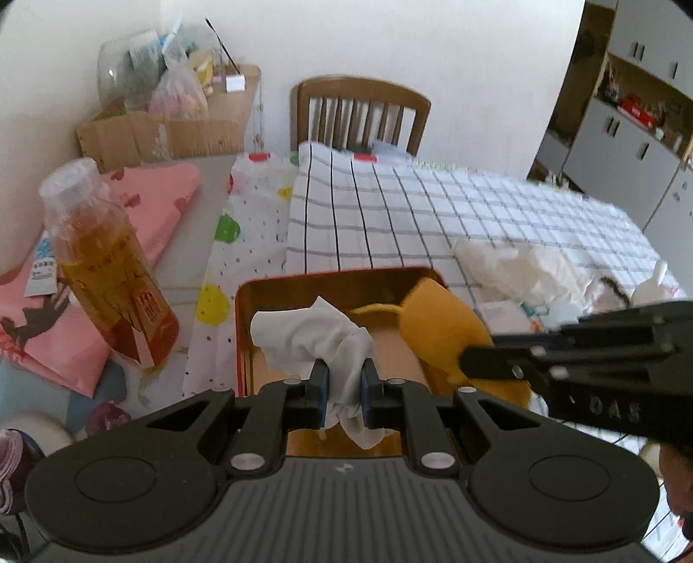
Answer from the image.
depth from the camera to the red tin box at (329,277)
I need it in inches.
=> Around 11.1in.
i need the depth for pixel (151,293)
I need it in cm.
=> Around 22.7cm.
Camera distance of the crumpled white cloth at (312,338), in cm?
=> It's roughly 15.8cm from the lens.
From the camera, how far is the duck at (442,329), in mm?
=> Estimated at 177mm.
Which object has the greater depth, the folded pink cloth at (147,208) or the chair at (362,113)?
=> The more distant is the chair.
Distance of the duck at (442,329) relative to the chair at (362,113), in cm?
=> 109.2cm
